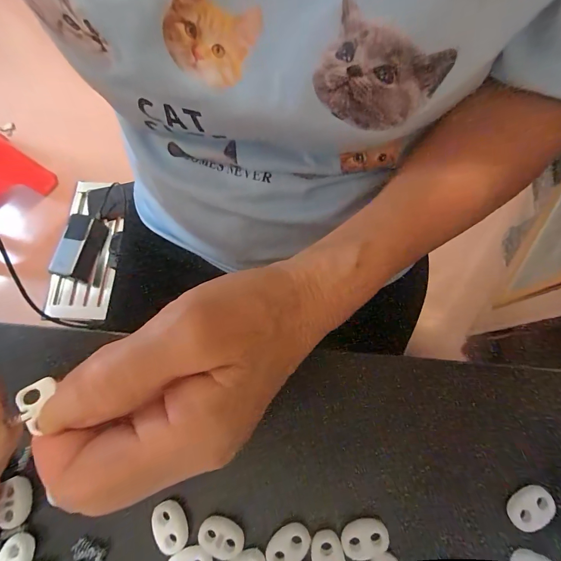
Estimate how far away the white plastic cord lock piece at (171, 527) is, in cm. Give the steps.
Endpoints: (169, 499), (169, 556)
Actual size ~ 2.8 cm
Size in the image = 556 - 499 = 57 px
Focal length ~ 320 px
Distance from the camera = focal length * actual size / size in the image = 320 * 2.8 / 57 = 15.7 cm
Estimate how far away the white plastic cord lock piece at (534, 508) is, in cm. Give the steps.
Endpoints: (511, 522), (551, 495)
Actual size ~ 2.3 cm
Size in the image = sqrt((551 - 511)**2 + (522 - 495)**2) = 48 px
Distance from the camera = focal length * actual size / size in the image = 320 * 2.3 / 48 = 15.3 cm
